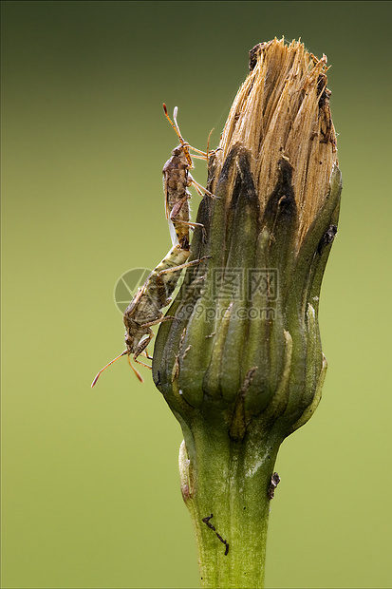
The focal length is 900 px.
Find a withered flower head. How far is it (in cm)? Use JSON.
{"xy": [252, 305], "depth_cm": 5.1}
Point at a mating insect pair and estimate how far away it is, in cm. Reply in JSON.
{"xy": [171, 262], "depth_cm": 5.8}
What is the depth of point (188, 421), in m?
0.053
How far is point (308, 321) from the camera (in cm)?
5.2
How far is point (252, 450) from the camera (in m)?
0.053
